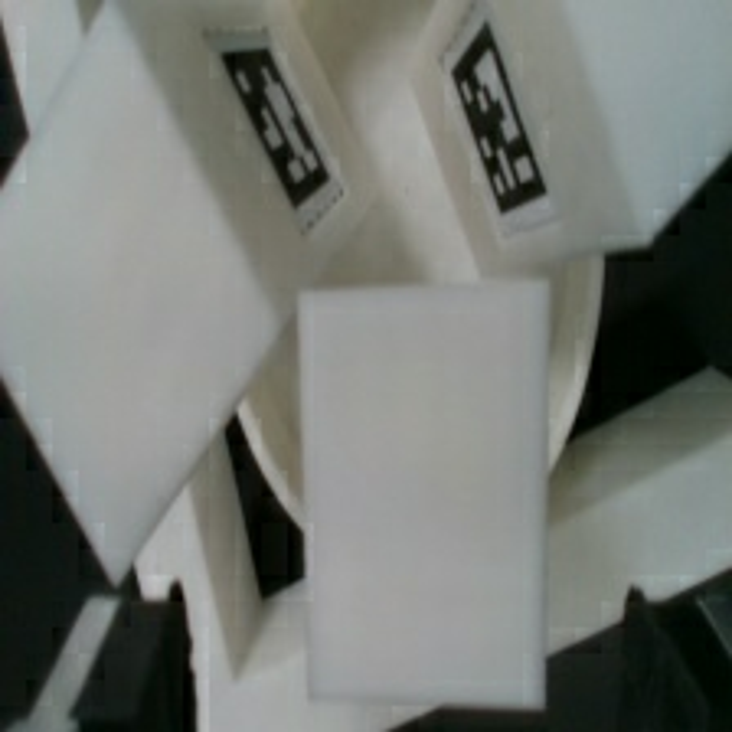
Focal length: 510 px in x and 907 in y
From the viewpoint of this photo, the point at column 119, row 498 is 8.0 cm away.
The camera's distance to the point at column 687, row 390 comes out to 15.7 cm.
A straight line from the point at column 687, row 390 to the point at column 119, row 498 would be 15.6 cm long.
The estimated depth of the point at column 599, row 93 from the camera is 6.9 cm.
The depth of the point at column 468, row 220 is 13.6 cm.
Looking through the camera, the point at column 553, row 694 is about 17.8 cm away.
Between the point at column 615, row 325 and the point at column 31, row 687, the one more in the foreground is the point at column 615, row 325.
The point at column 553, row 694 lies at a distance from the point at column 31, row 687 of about 18.7 cm.
